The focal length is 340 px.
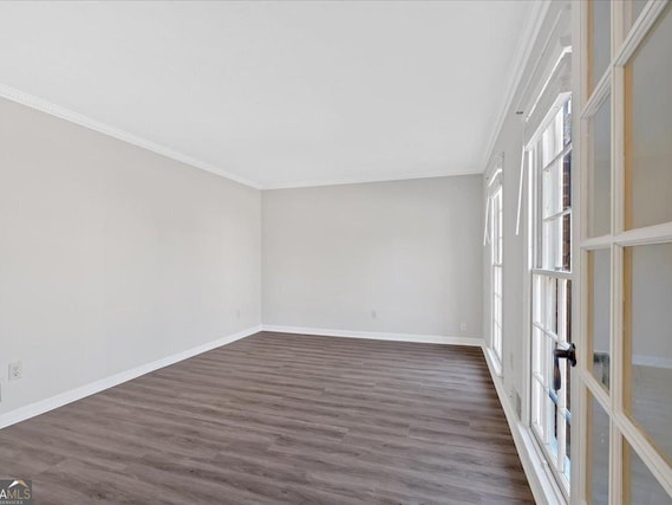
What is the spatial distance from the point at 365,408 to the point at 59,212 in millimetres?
3105

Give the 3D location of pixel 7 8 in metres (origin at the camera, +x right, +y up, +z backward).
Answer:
(-1.69, 1.25, -1.74)

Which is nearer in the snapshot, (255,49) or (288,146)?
(255,49)

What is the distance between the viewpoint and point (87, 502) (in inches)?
71.1

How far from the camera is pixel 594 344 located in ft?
3.08

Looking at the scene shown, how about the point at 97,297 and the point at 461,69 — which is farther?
the point at 97,297

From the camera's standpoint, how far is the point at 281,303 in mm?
5839

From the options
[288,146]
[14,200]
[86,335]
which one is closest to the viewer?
[14,200]

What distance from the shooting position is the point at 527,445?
6.58ft

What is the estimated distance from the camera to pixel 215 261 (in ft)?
15.9

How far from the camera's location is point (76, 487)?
1909 mm

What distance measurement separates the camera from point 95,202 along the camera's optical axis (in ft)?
10.5

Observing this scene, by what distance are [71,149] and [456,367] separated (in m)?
4.45

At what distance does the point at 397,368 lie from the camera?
3.91 metres

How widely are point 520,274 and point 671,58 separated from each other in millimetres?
1842

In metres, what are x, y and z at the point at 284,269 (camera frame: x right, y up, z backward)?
(-0.89, -0.28, -5.84)

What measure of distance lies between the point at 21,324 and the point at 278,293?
11.6 feet

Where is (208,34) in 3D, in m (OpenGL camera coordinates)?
(-0.73, 1.24, -1.94)

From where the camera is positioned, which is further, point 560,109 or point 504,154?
point 504,154

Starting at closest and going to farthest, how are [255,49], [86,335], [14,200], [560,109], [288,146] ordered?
1. [560,109]
2. [255,49]
3. [14,200]
4. [86,335]
5. [288,146]

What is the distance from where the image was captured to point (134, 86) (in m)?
2.53

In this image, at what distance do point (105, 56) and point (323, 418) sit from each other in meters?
2.94

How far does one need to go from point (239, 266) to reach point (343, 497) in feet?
13.2
